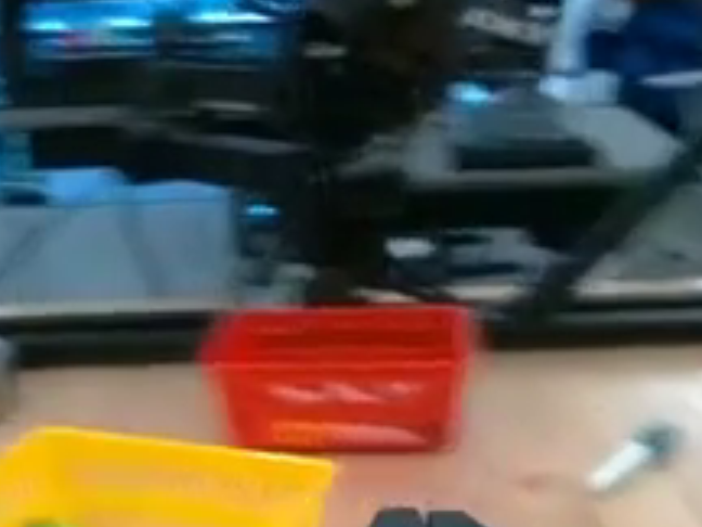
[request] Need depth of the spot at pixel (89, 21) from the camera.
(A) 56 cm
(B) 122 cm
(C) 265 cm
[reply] B
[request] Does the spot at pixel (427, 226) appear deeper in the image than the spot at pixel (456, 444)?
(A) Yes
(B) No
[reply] A
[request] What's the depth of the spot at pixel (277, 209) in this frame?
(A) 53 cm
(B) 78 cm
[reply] B
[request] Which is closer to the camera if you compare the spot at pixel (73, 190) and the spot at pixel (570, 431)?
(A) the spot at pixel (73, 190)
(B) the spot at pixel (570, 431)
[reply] B
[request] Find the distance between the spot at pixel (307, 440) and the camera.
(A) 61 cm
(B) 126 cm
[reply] A
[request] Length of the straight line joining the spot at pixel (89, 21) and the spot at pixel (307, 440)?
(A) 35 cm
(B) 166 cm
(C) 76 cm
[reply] C
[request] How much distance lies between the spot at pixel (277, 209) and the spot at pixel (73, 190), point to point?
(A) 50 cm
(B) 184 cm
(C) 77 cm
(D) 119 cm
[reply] A
